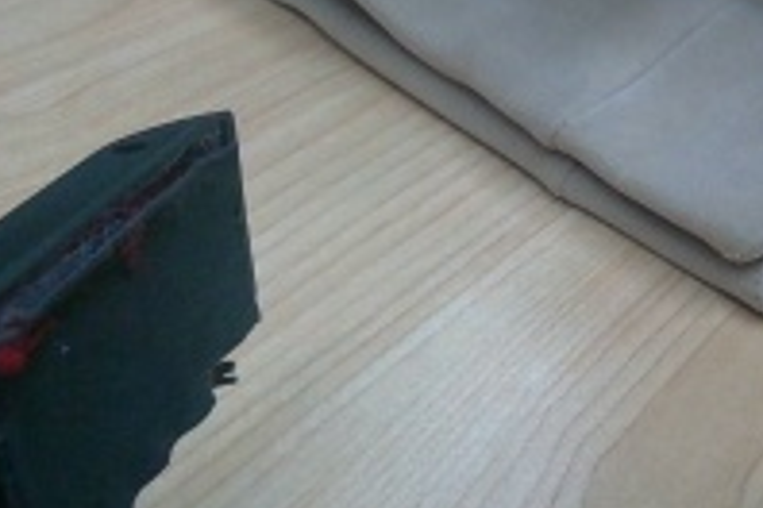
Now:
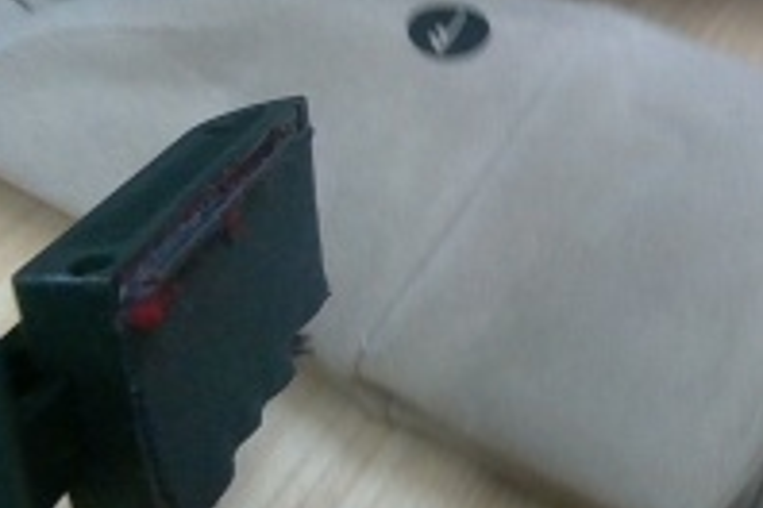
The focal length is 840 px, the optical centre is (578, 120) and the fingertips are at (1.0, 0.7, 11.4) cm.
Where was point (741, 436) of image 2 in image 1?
out of view
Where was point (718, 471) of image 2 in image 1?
out of view
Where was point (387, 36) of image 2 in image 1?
out of view
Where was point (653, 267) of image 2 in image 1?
[758, 125]
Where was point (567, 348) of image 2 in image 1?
[695, 161]
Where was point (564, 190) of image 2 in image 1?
[707, 79]
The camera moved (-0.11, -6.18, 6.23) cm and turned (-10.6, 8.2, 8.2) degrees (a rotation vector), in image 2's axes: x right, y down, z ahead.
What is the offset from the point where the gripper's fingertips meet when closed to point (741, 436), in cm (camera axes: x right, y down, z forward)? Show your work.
Match in image 1: out of view, so can't triangulate
Depth by eye ≈ 12.1 cm
Right of the camera = (x − centre x) × depth ÷ focal length = (741 − 578) × 12.1 ÷ 840 = 2.3 cm
Down from the camera = (y − centre y) × depth ÷ focal length = (436 − 120) × 12.1 ÷ 840 = 4.6 cm
From the fingertips = (right, down, depth) − fingertips = (2.3, 4.6, 12.1) − (1.0, 0.7, 11.4) = (1.3, 3.9, 0.7) cm
Would the fingertips close on that exact spot? no
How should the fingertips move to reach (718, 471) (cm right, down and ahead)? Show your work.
Match in image 1: out of view, so can't triangulate
Depth by eye ≈ 11.8 cm
Right of the camera = (x − centre x) × depth ÷ focal length = (718 − 578) × 11.8 ÷ 840 = 2.0 cm
Down from the camera = (y − centre y) × depth ÷ focal length = (471 − 120) × 11.8 ÷ 840 = 4.9 cm
From the fingertips = (right, down, depth) − fingertips = (2.0, 4.9, 11.8) − (1.0, 0.7, 11.4) = (1.0, 4.2, 0.4) cm
Would the fingertips close on that exact spot? no
